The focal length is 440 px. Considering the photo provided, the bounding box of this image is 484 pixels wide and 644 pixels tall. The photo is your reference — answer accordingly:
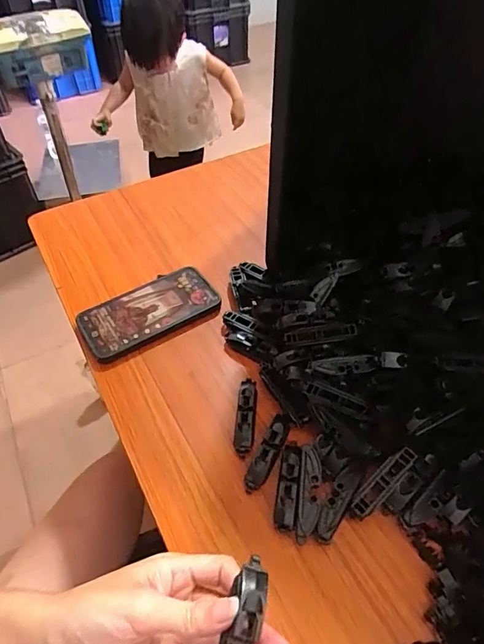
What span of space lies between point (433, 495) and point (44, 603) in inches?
11.83

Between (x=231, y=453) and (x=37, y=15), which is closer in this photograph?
(x=231, y=453)

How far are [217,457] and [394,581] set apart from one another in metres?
0.176

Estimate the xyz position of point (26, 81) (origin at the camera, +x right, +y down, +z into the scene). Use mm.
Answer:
(-593, -661, 1217)

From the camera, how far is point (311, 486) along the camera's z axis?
1.245 feet

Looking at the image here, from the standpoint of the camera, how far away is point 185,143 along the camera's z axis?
4.434 ft

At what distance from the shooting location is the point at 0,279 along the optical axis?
1504 mm

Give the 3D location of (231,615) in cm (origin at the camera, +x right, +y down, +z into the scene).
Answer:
(-0.6, 16.0, 24.2)

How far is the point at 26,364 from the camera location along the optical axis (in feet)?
4.220

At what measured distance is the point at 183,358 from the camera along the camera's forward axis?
496mm

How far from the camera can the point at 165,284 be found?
558 mm

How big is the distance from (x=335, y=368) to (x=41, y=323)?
1122mm

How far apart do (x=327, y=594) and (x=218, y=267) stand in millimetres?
424

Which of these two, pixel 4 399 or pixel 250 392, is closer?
pixel 250 392

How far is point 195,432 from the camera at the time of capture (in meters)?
0.434

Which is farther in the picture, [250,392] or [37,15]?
[37,15]

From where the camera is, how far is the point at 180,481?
0.404 m

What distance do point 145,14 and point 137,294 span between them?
0.743 m

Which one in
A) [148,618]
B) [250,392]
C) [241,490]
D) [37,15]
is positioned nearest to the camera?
[148,618]

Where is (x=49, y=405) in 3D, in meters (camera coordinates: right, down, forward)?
(-0.516, 0.223, 1.186)

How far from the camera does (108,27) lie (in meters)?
2.407

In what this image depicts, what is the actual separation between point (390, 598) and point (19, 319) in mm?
1307

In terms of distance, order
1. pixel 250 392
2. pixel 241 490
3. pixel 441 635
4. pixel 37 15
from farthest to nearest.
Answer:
pixel 37 15 → pixel 250 392 → pixel 241 490 → pixel 441 635
